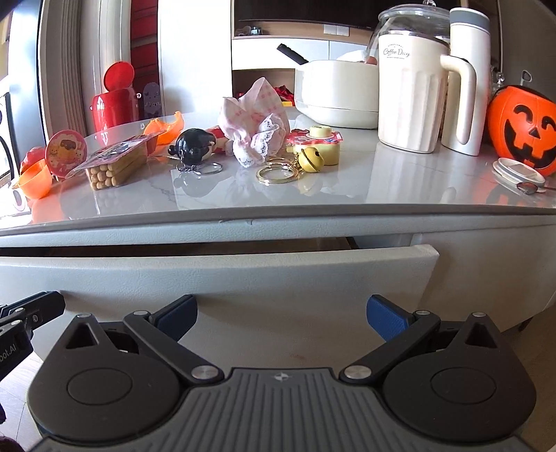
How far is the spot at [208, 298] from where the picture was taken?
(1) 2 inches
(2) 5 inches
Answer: 2
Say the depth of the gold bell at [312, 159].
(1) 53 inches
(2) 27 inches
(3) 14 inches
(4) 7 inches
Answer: 4
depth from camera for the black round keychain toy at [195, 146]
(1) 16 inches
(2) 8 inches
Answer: 2
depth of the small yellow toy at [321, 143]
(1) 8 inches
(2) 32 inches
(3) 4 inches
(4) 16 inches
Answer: 1
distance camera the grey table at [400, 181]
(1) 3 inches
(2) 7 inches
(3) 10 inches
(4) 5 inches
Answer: 2
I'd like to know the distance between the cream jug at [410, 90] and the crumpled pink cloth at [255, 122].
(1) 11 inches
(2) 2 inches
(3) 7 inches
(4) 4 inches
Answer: 3
